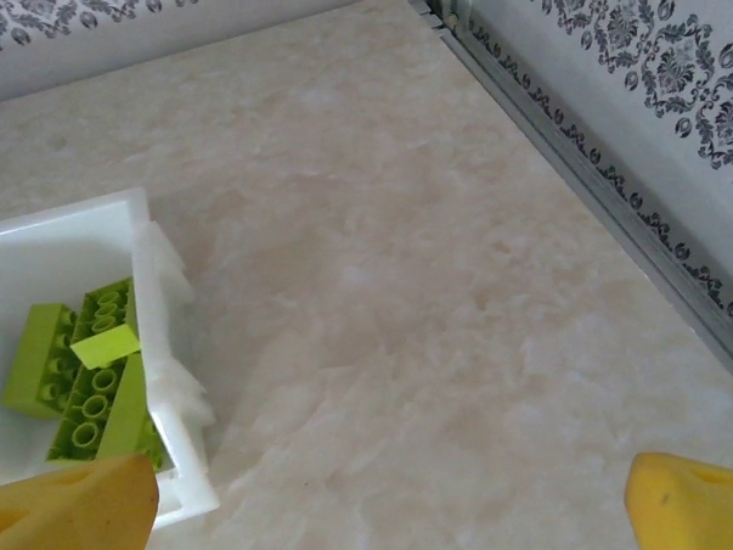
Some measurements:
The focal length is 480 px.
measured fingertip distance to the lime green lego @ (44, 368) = 26.9 cm
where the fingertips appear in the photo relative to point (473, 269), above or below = below
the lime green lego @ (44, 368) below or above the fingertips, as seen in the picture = above
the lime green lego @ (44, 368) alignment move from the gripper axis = left 19.9 cm and down 8.3 cm
